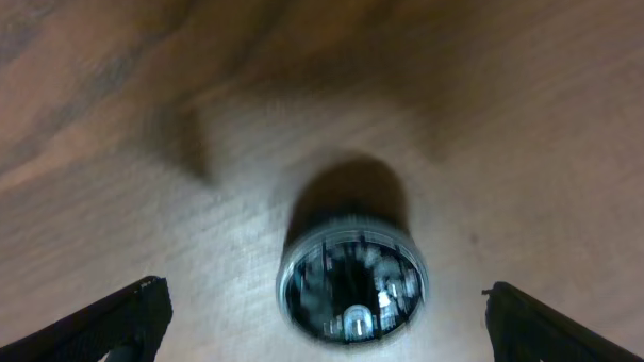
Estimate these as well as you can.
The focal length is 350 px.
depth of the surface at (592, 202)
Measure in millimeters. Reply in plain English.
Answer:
The camera is separated from the surface at (592, 202) by 134 mm.
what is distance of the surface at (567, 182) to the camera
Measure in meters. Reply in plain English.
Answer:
The surface at (567, 182) lies at roughly 0.130 m from the camera.
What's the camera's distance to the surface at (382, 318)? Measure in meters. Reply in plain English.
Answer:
Looking through the camera, the surface at (382, 318) is about 0.117 m away.
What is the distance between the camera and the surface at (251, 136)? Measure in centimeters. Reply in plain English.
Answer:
The distance from the camera to the surface at (251, 136) is 12.1 cm.
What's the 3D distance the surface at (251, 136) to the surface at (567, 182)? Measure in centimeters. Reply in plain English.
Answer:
The segment joining the surface at (251, 136) and the surface at (567, 182) has a length of 12.0 cm.
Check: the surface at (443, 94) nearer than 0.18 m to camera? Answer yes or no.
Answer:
yes
